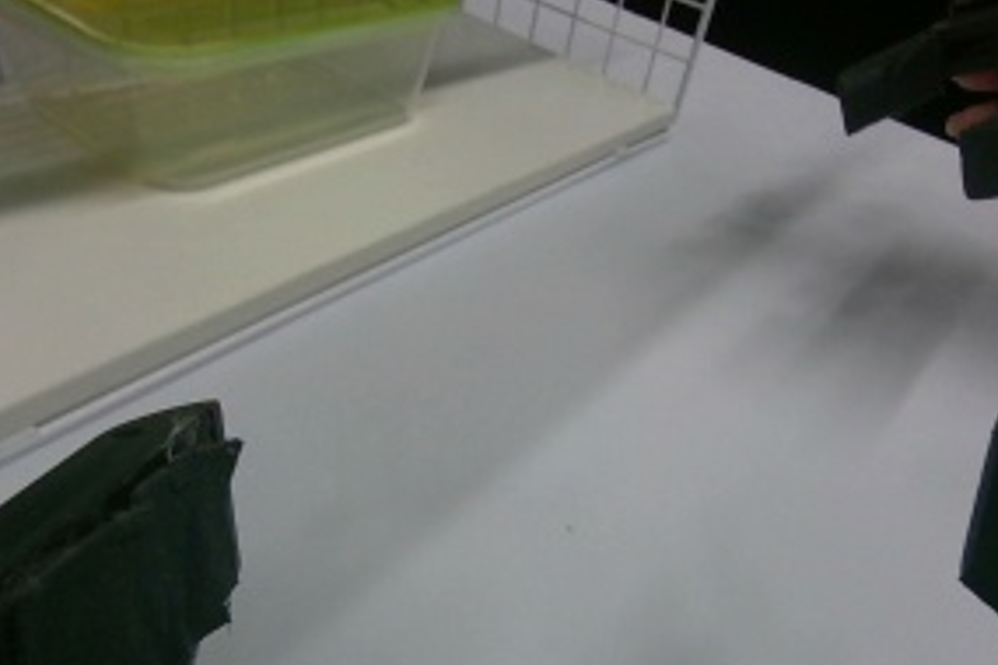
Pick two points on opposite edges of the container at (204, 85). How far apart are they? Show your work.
Physical size: about 13.9 cm
Edge pixels: (26, 89), (418, 89)
Apparent size = 418 - 26 = 392 px
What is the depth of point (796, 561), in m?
0.21
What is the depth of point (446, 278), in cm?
27.1
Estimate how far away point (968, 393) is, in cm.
28.4
